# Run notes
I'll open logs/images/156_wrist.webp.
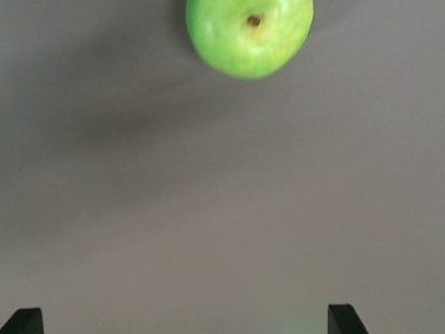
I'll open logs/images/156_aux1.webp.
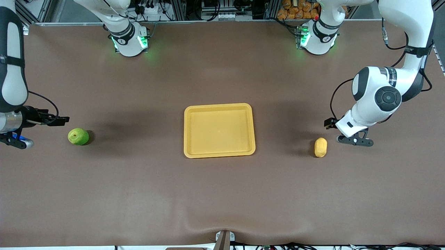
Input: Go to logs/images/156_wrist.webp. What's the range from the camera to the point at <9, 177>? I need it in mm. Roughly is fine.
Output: 405
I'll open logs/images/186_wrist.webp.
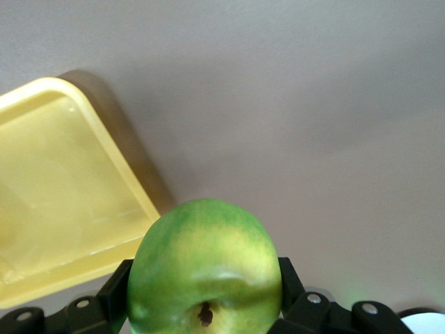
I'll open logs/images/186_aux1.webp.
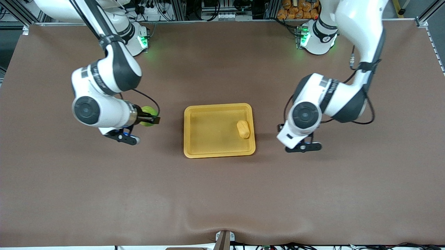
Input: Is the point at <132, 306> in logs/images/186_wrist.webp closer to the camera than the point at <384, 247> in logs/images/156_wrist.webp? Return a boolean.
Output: True
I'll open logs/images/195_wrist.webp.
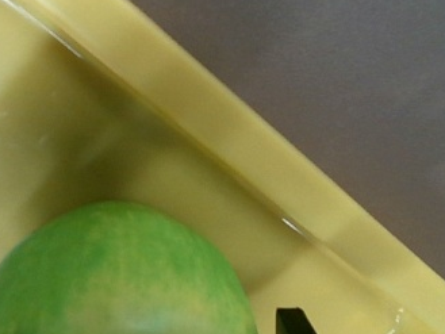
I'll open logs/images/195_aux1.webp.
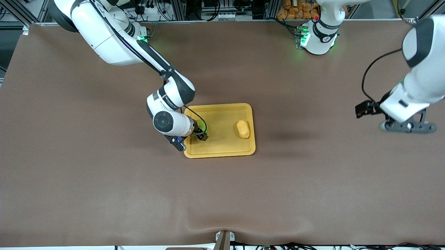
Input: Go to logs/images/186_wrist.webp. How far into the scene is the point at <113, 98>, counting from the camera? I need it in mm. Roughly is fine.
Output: 310
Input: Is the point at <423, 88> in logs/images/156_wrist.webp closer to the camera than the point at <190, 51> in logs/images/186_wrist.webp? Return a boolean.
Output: False
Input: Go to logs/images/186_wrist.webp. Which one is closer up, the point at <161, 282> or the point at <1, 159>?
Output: point at <161, 282>
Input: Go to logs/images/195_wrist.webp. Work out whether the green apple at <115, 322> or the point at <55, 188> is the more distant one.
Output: point at <55, 188>
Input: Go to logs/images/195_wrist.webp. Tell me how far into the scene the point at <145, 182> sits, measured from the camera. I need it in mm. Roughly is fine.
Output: 161
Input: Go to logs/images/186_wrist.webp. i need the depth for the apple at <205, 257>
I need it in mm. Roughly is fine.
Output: 114
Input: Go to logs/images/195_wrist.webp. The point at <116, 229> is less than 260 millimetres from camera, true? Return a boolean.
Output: True
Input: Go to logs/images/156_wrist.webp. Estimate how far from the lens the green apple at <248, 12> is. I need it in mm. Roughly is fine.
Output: 279
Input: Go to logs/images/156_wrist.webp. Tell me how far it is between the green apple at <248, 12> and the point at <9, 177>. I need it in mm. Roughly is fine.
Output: 253
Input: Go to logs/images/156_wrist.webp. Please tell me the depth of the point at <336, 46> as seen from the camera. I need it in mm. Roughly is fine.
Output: 360
